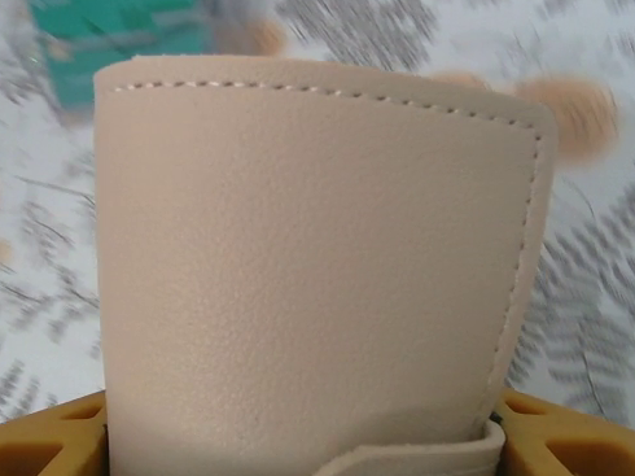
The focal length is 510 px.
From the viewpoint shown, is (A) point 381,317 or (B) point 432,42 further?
(B) point 432,42

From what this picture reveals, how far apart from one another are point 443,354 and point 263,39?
0.220m

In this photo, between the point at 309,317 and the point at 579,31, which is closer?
the point at 309,317

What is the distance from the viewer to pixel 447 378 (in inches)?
2.62

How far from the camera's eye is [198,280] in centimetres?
6.1

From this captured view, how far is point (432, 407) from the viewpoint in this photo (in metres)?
0.067

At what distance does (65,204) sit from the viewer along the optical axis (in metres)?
0.244

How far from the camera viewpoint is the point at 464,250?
2.52 inches

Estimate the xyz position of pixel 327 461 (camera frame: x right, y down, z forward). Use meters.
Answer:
(0.001, 0.028, 0.064)

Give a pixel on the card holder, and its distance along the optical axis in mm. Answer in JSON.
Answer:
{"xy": [316, 266], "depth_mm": 60}

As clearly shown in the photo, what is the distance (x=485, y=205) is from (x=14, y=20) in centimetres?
34.9

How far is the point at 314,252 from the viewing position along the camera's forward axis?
6.0 cm

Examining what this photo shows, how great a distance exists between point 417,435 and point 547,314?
125mm

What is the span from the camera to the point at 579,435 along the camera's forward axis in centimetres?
7.4

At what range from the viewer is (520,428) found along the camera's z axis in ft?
0.245

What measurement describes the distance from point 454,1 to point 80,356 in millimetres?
225

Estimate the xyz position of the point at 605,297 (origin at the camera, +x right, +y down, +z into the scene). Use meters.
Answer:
(0.095, 0.020, 0.172)

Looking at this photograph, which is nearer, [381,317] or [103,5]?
[381,317]
